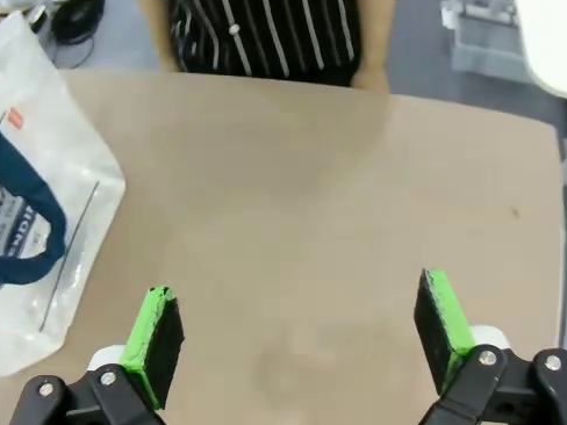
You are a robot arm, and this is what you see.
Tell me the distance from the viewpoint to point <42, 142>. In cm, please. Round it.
43cm
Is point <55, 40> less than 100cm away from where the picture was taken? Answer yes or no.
no
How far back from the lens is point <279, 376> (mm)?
445mm
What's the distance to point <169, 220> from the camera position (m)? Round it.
0.53m
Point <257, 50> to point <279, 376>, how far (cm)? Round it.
46cm
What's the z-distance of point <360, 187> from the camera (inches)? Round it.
21in
